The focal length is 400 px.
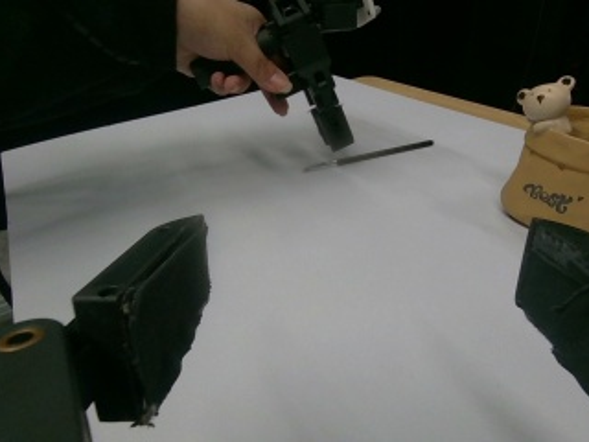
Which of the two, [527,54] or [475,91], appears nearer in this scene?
[527,54]

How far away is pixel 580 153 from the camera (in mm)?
234

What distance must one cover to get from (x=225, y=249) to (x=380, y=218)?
0.408 feet

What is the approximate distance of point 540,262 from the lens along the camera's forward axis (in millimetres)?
83

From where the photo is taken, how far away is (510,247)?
0.894 feet

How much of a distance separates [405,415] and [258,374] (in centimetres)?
7.8

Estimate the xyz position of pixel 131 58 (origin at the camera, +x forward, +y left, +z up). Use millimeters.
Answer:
(327, 129, 130)

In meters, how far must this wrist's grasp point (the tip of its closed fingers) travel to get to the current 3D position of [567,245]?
0.052

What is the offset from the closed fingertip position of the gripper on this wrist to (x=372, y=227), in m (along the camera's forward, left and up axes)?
(0.200, -0.045, 0.003)

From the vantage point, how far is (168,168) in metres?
0.440

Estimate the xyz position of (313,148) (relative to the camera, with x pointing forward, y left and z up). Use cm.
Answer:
(44.7, -2.2, 8.1)

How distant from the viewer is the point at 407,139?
1.465ft

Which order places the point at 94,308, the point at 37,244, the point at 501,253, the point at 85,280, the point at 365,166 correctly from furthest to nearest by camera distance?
the point at 365,166 > the point at 37,244 > the point at 85,280 > the point at 501,253 > the point at 94,308

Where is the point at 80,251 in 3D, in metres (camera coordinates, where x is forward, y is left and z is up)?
(0.328, 0.169, -0.024)

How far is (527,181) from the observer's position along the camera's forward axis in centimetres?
27.2

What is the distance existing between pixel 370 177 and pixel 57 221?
28.7 cm

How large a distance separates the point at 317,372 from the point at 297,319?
40 millimetres

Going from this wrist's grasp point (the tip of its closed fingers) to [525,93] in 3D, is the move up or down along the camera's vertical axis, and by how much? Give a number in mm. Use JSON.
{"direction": "up", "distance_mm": 96}

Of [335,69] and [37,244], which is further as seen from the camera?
[335,69]

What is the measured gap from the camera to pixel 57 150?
516mm

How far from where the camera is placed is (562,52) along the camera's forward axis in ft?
4.515

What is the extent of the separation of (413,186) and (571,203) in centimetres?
13.2

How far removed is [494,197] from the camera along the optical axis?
1.078 feet

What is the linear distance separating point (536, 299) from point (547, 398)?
13.4 cm

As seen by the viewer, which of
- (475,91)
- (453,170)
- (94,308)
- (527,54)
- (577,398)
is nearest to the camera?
(94,308)

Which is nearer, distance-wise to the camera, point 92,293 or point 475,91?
point 92,293

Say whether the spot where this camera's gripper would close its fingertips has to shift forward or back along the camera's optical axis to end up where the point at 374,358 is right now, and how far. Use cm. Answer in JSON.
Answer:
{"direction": "forward", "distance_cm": 10.1}
